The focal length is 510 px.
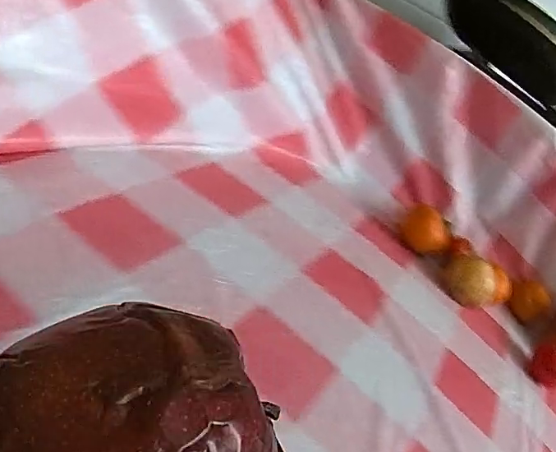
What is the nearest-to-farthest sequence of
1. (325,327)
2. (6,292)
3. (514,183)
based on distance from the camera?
(6,292) → (325,327) → (514,183)

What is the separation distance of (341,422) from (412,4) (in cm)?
101.7

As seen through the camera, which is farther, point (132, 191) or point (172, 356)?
point (132, 191)

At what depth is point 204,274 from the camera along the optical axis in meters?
0.28

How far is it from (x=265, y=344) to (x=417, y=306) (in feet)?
0.55

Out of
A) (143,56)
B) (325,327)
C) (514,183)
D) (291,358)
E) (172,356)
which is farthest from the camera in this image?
(514,183)

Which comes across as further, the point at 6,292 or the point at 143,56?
the point at 143,56

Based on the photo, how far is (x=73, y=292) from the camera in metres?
0.22

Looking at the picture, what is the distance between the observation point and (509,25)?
25.01 inches

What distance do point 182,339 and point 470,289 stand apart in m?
0.37

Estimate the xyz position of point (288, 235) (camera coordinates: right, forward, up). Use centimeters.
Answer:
(0.8, 36.5, -0.7)

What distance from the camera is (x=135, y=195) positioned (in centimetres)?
31.6

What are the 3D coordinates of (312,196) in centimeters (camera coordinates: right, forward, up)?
(3.1, 44.5, 2.6)

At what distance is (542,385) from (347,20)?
395 millimetres

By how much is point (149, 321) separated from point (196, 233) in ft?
0.72

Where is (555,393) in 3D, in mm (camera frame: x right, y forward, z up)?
(271, 406, -134)

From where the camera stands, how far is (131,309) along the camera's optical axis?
0.321 feet

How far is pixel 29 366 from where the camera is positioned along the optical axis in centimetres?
8.1

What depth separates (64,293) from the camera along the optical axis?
22.0 cm

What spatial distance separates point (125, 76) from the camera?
345 mm

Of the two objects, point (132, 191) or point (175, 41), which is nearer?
point (132, 191)

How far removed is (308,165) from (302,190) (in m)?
0.05

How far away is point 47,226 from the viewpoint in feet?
0.83
